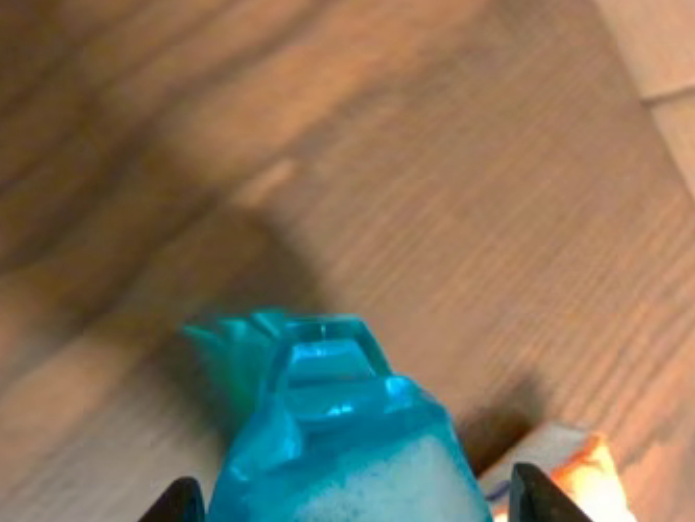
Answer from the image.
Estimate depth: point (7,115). I'd estimate 0.167 meters.
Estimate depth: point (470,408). I'd estimate 0.237 meters.
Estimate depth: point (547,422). I'd estimate 0.252 meters.
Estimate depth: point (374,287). I'd estimate 0.220 meters.
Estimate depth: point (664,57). I'd estimate 0.285 meters.
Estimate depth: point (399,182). I'd estimate 0.228 meters.
